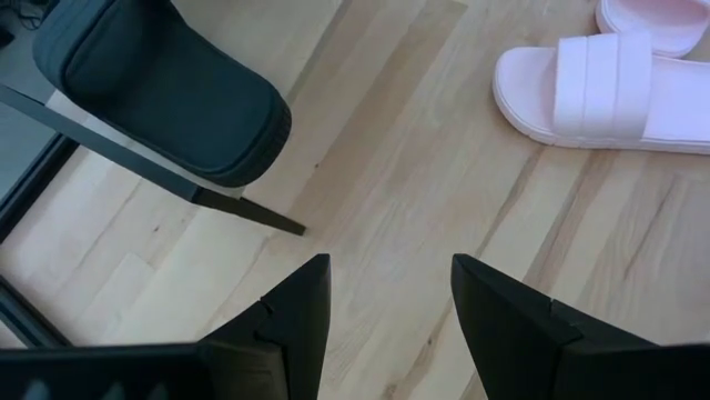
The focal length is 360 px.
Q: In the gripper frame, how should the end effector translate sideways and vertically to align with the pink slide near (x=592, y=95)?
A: right 7.7 inches, up 1.5 inches
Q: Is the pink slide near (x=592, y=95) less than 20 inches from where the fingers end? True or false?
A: true
